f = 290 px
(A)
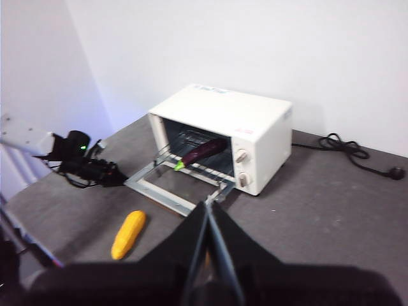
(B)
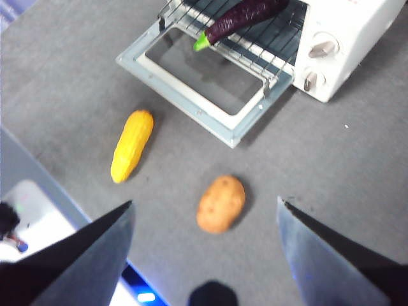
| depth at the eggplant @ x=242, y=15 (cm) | 44.8 |
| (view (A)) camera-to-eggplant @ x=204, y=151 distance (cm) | 79.6 |
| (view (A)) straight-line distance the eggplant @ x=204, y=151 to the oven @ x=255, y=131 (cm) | 17.7 |
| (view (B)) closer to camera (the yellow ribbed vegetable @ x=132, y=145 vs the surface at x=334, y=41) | surface at x=334, y=41 |
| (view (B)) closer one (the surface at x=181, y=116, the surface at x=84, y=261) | surface at x=84, y=261 |
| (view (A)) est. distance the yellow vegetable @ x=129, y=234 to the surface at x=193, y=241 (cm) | 65.6 |
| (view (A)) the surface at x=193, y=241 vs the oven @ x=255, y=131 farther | oven @ x=255, y=131 |
